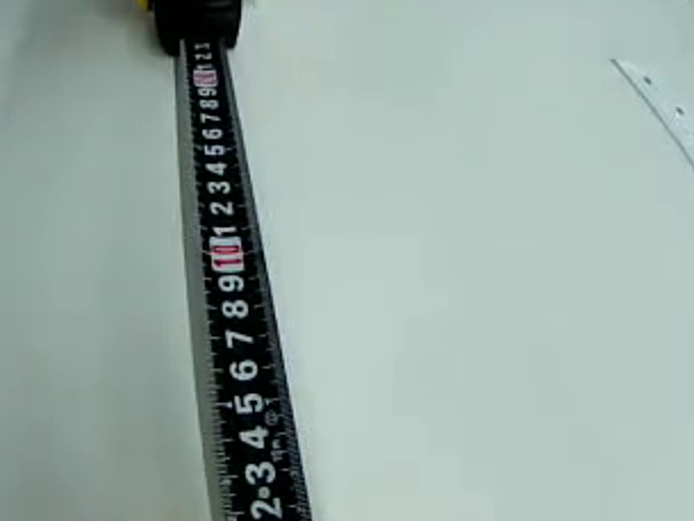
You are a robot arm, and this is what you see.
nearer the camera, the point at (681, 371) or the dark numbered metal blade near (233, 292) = dark numbered metal blade near (233, 292)
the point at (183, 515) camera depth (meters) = 0.117
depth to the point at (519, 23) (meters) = 0.315
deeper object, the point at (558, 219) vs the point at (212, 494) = point at (558, 219)
